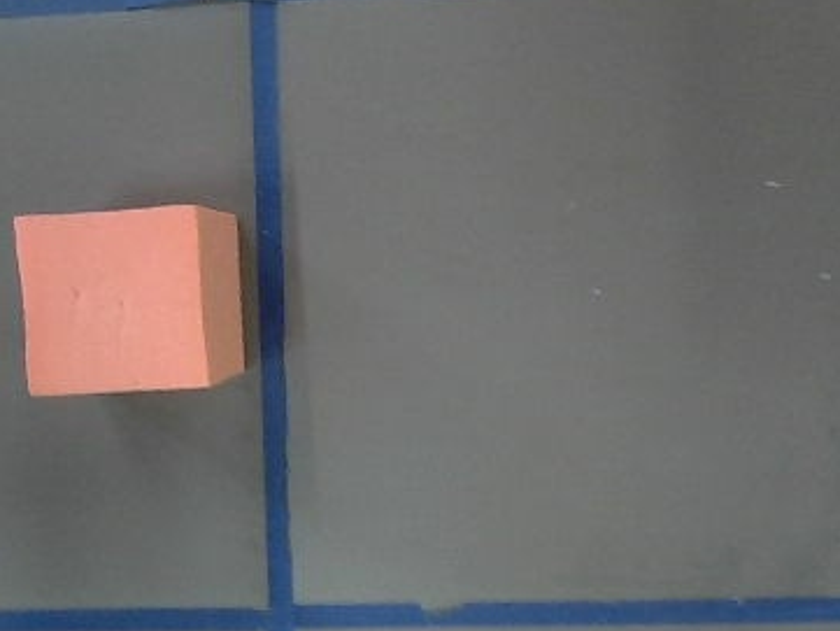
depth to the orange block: 34.7 cm
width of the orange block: 7.5 cm
